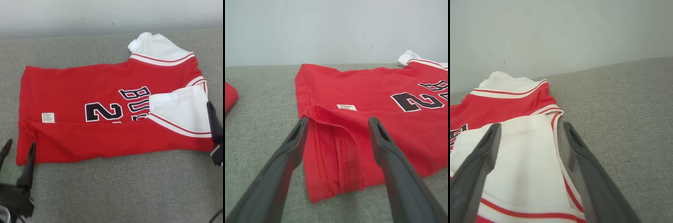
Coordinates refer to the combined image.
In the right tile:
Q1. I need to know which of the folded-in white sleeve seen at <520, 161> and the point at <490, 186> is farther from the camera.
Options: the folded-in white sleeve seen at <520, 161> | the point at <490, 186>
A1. the folded-in white sleeve seen at <520, 161>

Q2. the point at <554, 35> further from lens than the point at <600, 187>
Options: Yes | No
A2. Yes

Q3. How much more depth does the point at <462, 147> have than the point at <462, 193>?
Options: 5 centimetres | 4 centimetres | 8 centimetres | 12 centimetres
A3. 12 centimetres

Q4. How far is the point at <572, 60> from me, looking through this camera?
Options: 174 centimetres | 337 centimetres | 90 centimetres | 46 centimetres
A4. 46 centimetres

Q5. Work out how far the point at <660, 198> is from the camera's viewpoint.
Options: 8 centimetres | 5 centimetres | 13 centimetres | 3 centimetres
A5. 13 centimetres

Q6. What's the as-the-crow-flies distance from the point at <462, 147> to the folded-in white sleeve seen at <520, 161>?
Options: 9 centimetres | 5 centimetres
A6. 9 centimetres

